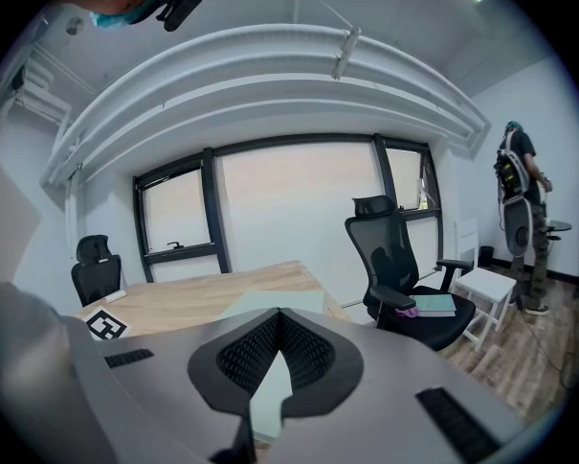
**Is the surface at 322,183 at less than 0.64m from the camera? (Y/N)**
N

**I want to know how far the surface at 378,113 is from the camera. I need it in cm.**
about 92.2cm

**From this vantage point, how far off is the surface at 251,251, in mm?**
about 1180mm

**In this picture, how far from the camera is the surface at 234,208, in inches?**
about 45.5in

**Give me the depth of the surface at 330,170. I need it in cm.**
about 121.2cm

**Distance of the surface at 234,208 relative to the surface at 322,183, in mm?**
about 769mm

